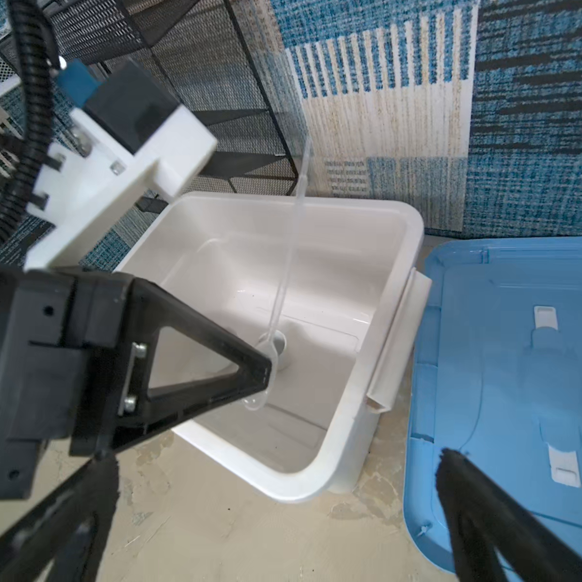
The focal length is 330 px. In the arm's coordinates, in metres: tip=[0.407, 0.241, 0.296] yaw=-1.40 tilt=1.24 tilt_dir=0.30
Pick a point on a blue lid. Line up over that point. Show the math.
Blue lid: pixel (573, 403)
Spot straight below the gripper: (385, 564)
Error right in the picture ≈ 0.193 m
Error up in the picture ≈ 0.099 m
Picture right, in the arm's axes = (cos(yaw), sin(yaw)) = (cos(-1.40), sin(-1.40)) = (0.170, -0.985)
Picture up, in the arm's axes = (-sin(yaw), cos(yaw)) = (0.985, 0.170)
Move = error right × picture right + error up × picture up = 0.193 × (0.170, -0.985) + 0.099 × (0.985, 0.170) = (0.130, -0.173) m
New position = tip + move = (0.407, 0.241) + (0.130, -0.173) = (0.537, 0.068) m
Length of the move = √(0.130² + (-0.173)²) = 0.216 m
Lined up before the move (within 0.02 m)? 0.216 ≥ 0.02, so no
